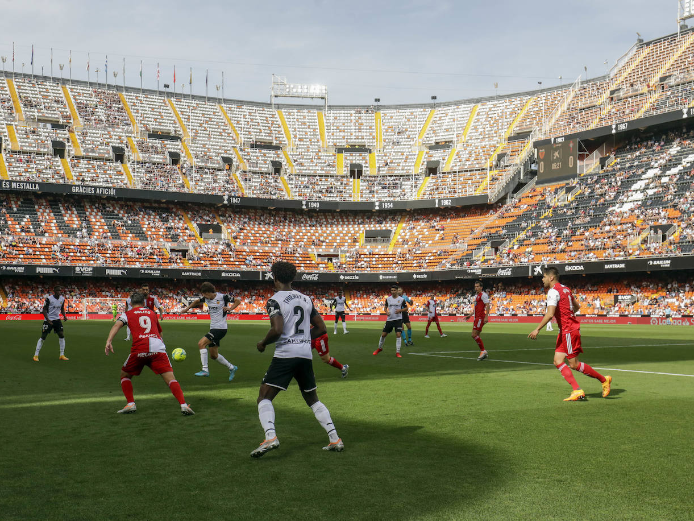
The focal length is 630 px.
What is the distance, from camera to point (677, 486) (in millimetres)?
6158

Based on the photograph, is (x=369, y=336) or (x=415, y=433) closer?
(x=415, y=433)

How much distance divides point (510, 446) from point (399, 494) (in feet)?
8.13

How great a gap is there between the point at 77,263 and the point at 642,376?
2146 inches

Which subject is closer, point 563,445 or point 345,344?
point 563,445

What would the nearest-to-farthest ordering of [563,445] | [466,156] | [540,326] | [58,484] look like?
[58,484] → [563,445] → [540,326] → [466,156]

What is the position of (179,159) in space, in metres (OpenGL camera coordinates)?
(-19.24, 11.58, -72.10)

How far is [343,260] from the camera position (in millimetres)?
70062

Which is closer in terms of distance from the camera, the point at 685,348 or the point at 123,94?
the point at 685,348

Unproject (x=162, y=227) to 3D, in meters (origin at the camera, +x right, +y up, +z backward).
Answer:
(-19.60, 3.54, -66.84)

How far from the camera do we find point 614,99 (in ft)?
213

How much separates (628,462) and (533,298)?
2017 inches

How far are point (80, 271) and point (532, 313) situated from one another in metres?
41.0

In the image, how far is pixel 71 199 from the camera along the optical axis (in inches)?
2544

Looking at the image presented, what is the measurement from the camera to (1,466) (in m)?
6.95

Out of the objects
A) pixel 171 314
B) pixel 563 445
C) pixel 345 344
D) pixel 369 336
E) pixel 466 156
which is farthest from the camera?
pixel 466 156

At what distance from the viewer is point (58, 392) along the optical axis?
502 inches

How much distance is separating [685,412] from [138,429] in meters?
8.51

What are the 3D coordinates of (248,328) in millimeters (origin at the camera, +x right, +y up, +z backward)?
(-6127, -4206, -38964)

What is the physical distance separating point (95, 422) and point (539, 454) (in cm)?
646

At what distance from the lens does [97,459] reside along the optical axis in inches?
286

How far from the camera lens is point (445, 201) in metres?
69.9

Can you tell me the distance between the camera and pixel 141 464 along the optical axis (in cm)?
706
